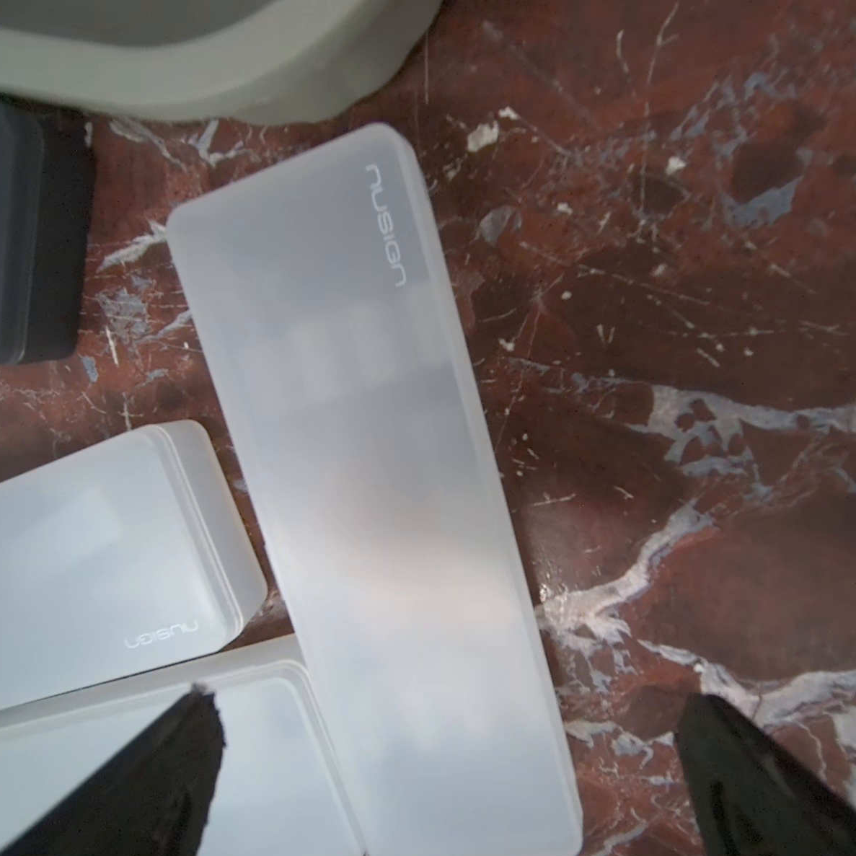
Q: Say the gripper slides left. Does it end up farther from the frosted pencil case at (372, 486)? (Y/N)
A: N
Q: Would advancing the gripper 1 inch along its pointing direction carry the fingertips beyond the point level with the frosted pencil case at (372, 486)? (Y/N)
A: N
